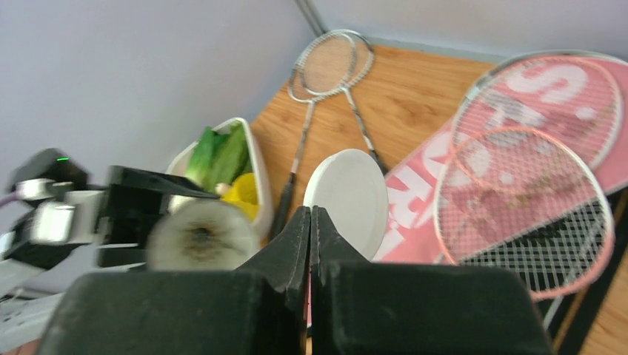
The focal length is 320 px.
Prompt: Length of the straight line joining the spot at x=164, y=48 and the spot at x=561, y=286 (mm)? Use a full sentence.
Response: The distance separating the spot at x=164, y=48 and the spot at x=561, y=286 is roughly 846 millimetres.

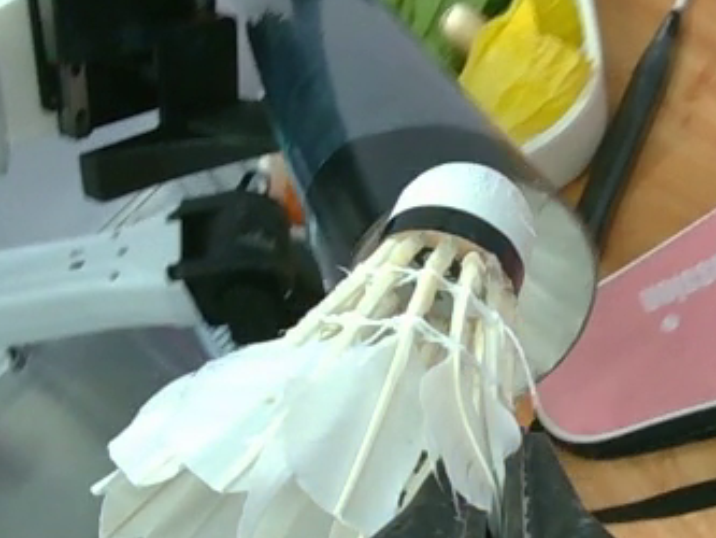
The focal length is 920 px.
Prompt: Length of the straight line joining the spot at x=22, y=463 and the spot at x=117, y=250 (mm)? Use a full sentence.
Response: The distance separating the spot at x=22, y=463 and the spot at x=117, y=250 is roughly 322 millimetres.

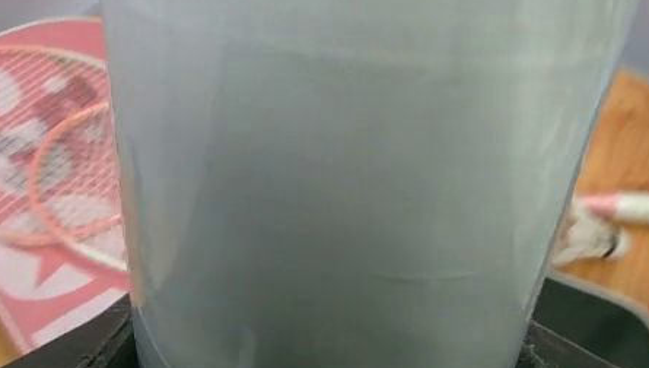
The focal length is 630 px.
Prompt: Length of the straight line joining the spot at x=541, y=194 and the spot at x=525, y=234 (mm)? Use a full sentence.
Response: The distance separating the spot at x=541, y=194 and the spot at x=525, y=234 is roughly 5 millimetres.

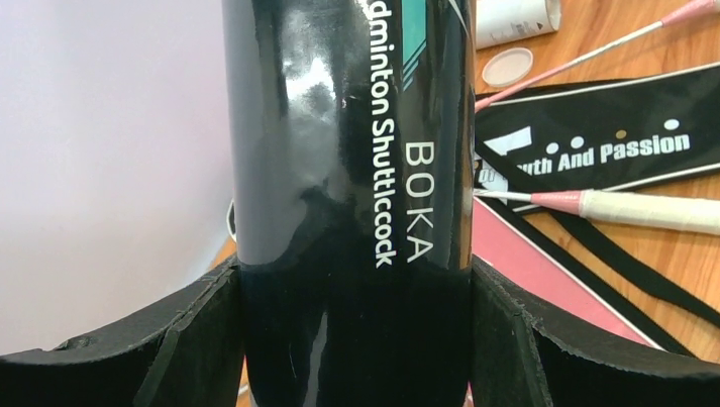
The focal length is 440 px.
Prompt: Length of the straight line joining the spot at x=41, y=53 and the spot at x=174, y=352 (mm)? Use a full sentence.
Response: The distance separating the spot at x=41, y=53 and the spot at x=174, y=352 is roughly 618 millimetres.

